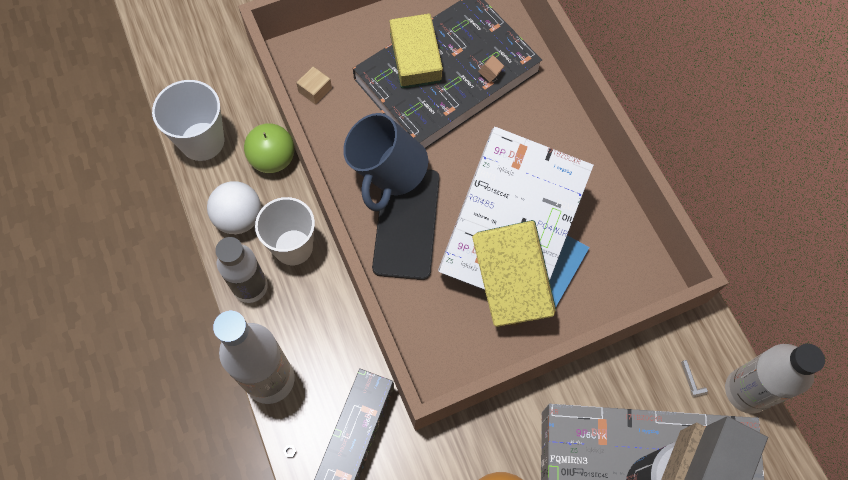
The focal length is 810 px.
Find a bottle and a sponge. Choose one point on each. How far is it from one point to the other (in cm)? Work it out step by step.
Bottle: at (240, 270), depth: about 92.0 cm
Sponge: at (514, 273), depth: about 94.4 cm
Offset in the image plane: about 31.4 cm
Depth offset = 94.4 - 92.0 = 2.4 cm
Distance = sqrt(offset in the image plane^2 + depth offset^2) = sqrt(31.4^2 + 2.4^2) = 31.5 cm
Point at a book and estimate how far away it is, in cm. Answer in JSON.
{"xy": [461, 78], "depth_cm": 110.0}
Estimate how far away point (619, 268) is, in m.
1.030
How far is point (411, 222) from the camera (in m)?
1.041
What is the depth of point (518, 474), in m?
0.937
